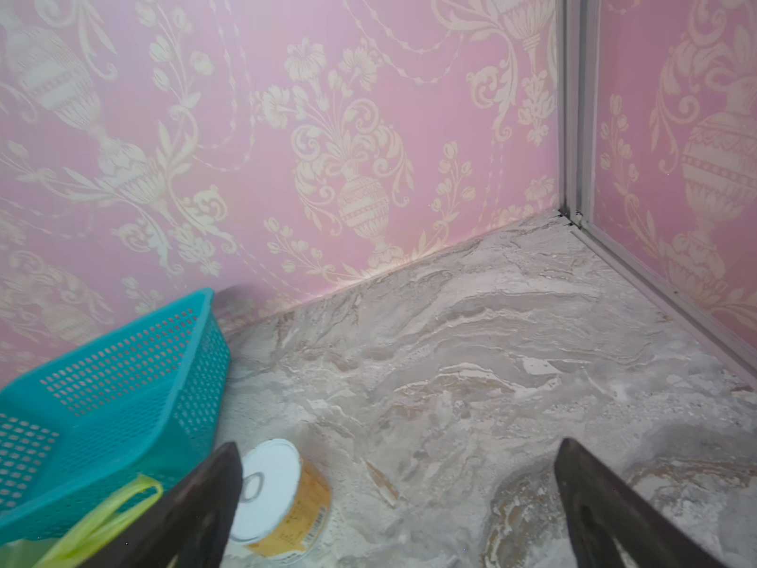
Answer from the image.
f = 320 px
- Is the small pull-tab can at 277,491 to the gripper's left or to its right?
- Left, as far as I can tell.
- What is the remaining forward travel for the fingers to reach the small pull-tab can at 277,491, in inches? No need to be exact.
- 4 in more.
